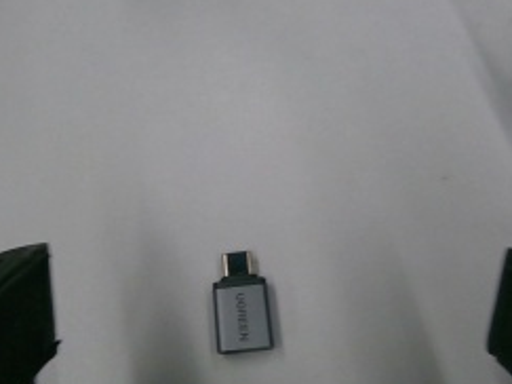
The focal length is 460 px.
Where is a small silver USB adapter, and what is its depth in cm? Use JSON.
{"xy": [239, 313], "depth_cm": 11.8}
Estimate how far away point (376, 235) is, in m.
0.128
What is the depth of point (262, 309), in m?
0.117
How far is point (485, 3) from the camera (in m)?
0.154
